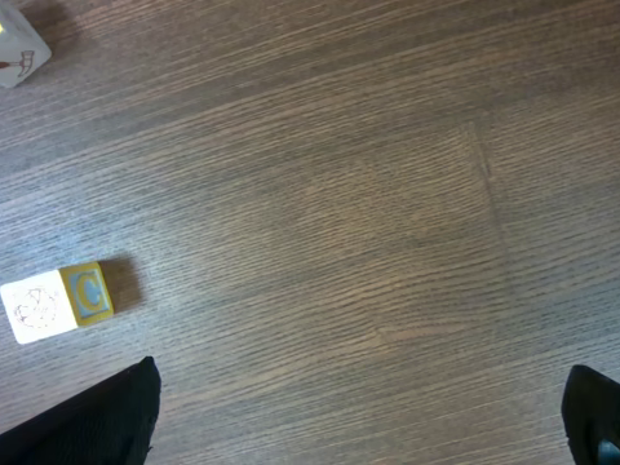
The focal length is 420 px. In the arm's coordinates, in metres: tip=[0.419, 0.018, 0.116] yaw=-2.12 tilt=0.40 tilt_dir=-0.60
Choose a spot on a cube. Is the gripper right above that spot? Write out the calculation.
Cube: at (57, 301)
Going straight down, the gripper lands at: (357, 290)
Error right in the image ~ -0.140 m
Error up in the image ~ 0.000 m
Image right, in the arm's axes = (cos(yaw), sin(yaw)) = (cos(-2.12), sin(-2.12)) = (-0.522, -0.853)
Image up, in the arm's axes = (-sin(yaw), cos(yaw)) = (0.853, -0.522)
Move = error right * image right + error up * image up = -0.140 * (-0.522, -0.853) + 0.000 * (0.853, -0.522) = (0.073, 0.119) m
Goal = tip + move = (0.419, 0.018) + (0.073, 0.119) = (0.492, 0.137) m
Distance to move = sqrt(0.073**2 + 0.119**2) = 0.140 m
Lined up (within 0.02 m)? 0.140 >= 0.02, so no
